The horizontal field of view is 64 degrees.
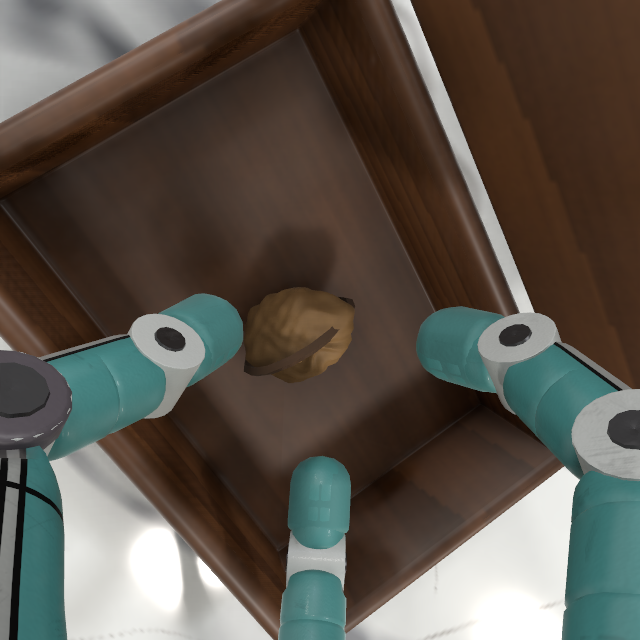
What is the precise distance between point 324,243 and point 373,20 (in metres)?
0.067

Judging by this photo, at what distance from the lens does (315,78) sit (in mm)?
151

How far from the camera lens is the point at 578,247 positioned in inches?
4.61

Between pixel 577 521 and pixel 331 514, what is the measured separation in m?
0.072

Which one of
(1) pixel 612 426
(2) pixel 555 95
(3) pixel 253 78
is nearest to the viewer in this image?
(1) pixel 612 426

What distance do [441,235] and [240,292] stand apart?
6.3 cm

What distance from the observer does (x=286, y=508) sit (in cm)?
18.4

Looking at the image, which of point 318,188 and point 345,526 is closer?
point 345,526

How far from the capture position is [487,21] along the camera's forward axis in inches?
3.95

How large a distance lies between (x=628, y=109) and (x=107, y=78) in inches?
3.82

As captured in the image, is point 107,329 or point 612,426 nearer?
point 612,426

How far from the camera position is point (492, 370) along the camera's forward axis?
8.9 cm

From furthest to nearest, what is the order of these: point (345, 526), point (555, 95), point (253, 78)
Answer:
1. point (253, 78)
2. point (345, 526)
3. point (555, 95)

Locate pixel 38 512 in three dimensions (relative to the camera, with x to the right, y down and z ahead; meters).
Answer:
(-0.031, 0.021, 0.056)

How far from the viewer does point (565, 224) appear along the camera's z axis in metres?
0.116

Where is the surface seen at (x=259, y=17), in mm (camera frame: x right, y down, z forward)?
(-13, -63, 105)

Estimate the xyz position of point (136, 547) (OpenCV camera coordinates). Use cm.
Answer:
(-6.5, 8.0, 17.9)

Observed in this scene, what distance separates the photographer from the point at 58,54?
0.137 meters

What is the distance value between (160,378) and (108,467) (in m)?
0.104

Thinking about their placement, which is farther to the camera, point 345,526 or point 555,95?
point 345,526

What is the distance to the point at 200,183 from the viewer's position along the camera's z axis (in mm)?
148

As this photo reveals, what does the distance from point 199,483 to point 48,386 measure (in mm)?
89

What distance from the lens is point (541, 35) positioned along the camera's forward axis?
94mm
